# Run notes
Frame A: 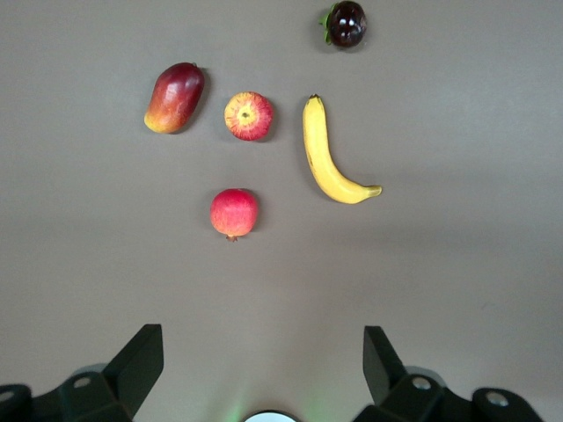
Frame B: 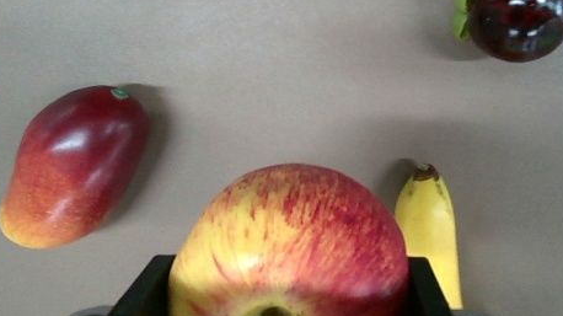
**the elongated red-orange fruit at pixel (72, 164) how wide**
~0.064 metres

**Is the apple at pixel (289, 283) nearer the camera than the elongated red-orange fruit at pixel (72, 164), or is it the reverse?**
the apple

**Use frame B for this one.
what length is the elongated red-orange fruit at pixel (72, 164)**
~0.111 metres

